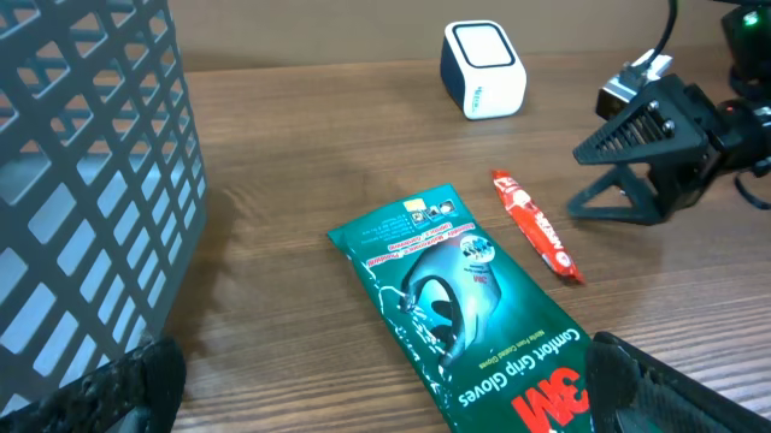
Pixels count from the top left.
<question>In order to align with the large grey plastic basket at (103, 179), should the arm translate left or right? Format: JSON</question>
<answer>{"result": "left"}</answer>
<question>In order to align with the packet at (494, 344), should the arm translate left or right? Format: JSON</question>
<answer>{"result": "right"}</answer>
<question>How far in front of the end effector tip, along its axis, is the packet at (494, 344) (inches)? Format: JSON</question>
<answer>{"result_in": 5.7}</answer>
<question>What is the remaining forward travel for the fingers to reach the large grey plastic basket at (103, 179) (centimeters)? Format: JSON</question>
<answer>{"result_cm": 11.1}</answer>
